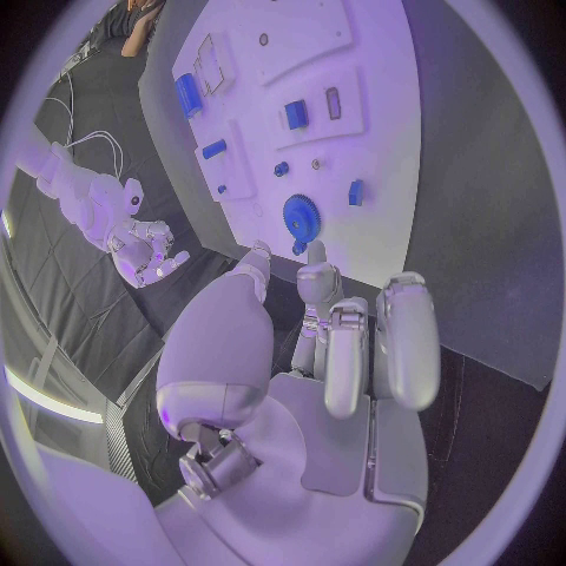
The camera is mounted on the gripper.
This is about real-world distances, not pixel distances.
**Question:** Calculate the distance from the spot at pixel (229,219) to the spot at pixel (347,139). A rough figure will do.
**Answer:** 0.33 m.

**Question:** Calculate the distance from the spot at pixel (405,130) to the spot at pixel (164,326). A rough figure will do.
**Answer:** 1.53 m.

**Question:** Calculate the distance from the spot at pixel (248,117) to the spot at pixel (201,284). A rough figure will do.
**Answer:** 1.40 m.

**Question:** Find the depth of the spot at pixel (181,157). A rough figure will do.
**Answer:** 0.36 m.

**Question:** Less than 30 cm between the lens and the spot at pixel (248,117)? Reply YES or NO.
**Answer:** YES.

